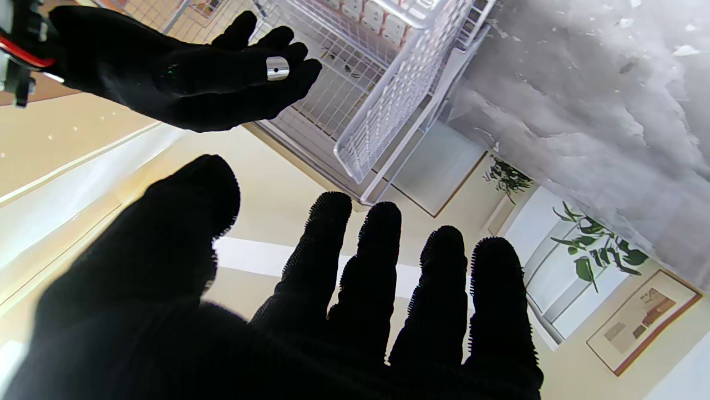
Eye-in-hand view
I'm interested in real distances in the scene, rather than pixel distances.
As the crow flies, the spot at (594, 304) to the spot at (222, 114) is 0.587 m.
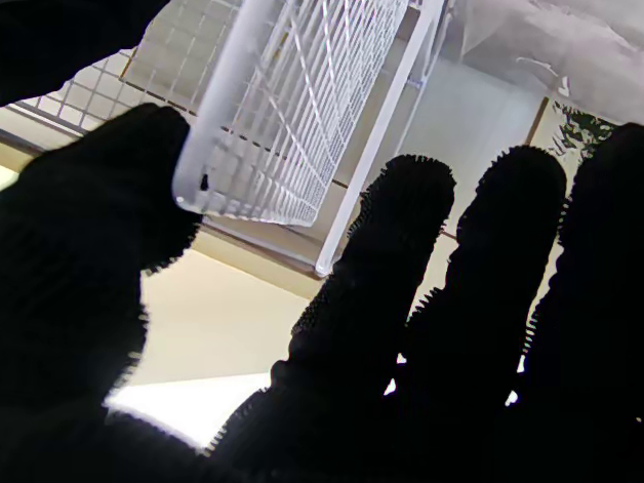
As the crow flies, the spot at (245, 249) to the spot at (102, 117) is 0.338 m.
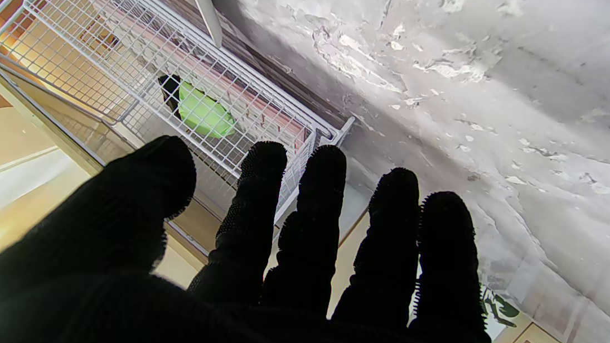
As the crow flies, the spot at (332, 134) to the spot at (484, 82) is 0.135 m.
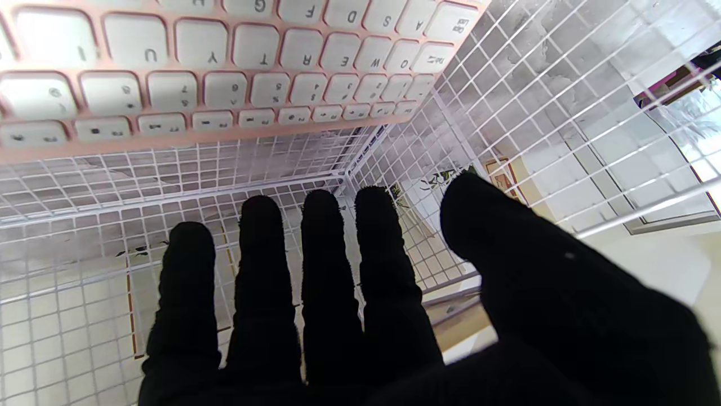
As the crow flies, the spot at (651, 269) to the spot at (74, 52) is 0.806 m.
